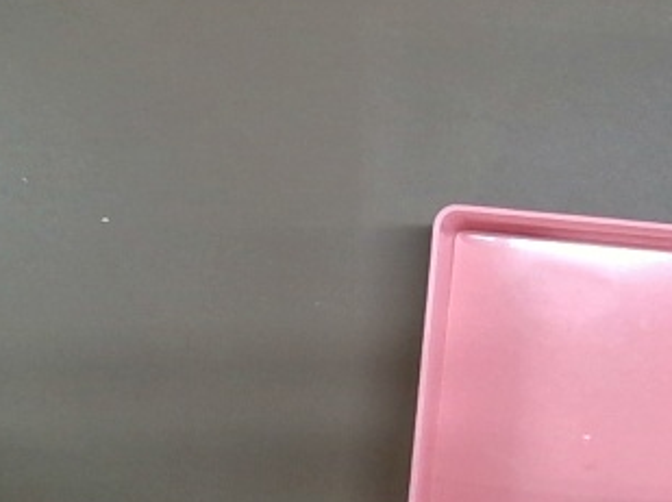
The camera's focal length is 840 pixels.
From the look of it, pixel <299, 500> is 63.8 centimeters from the camera.
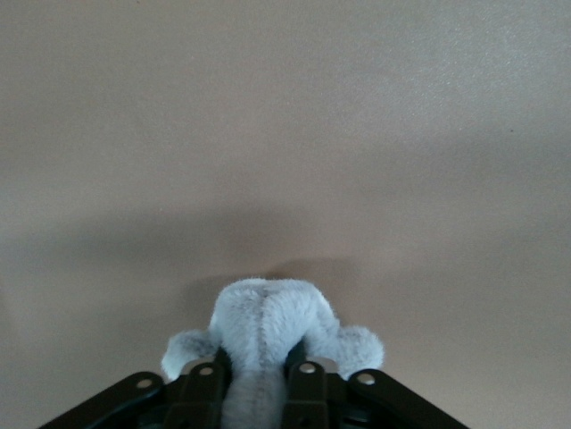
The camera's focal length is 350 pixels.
From the look of it, pixel <298, 37> is 18.3 centimeters from the camera.
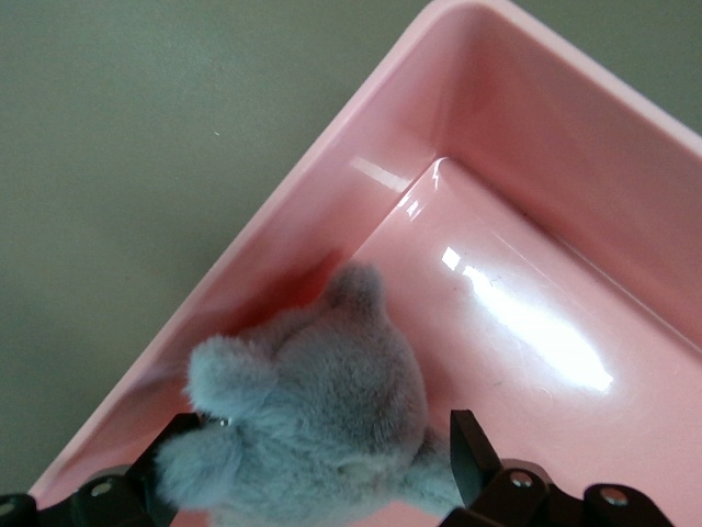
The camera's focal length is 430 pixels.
From the look of it, pixel <275, 389> is 12.9 centimeters from the camera.
